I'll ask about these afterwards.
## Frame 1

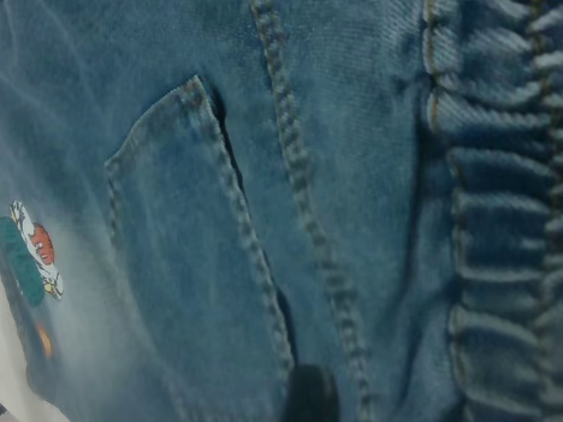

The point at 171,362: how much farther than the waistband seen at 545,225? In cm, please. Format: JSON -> {"answer_cm": 17}
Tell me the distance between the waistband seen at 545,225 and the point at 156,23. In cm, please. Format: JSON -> {"answer_cm": 14}
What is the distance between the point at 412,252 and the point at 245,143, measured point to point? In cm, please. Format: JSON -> {"answer_cm": 7}
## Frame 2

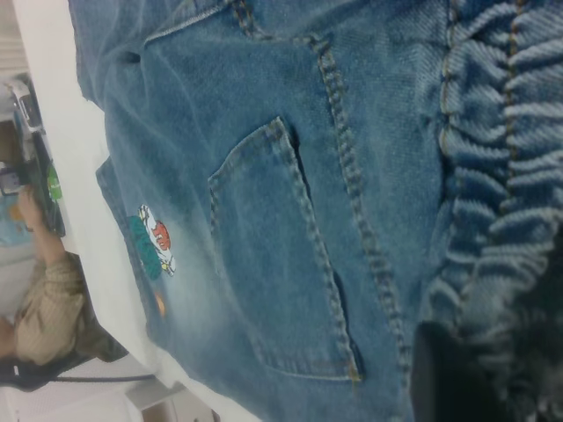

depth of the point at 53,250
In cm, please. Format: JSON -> {"answer_cm": 201}
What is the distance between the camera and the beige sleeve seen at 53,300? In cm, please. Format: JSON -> {"answer_cm": 197}
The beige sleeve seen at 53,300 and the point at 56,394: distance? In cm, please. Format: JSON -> {"answer_cm": 129}
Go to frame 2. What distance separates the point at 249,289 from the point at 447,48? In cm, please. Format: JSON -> {"answer_cm": 19}
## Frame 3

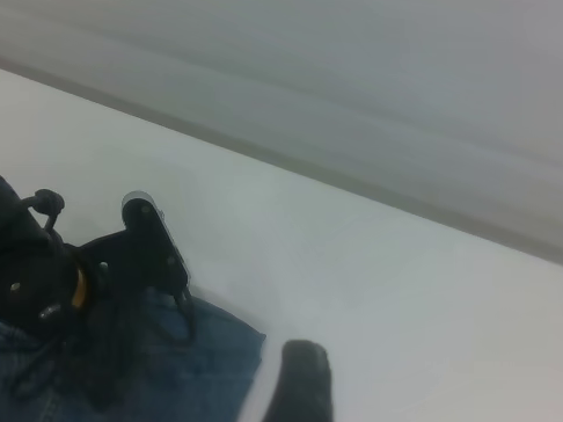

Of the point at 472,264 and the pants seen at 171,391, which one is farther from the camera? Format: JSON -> {"answer": "point at 472,264"}
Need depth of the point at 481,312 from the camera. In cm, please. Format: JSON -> {"answer_cm": 66}
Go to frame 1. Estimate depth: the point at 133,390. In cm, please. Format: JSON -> {"answer_cm": 35}
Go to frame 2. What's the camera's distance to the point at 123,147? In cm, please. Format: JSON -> {"answer_cm": 39}
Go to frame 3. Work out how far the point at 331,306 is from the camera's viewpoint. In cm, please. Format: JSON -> {"answer_cm": 65}
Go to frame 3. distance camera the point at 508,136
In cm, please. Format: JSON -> {"answer_cm": 67}
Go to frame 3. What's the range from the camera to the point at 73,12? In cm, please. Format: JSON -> {"answer_cm": 73}
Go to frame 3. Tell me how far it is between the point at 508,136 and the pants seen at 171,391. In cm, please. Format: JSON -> {"answer_cm": 38}
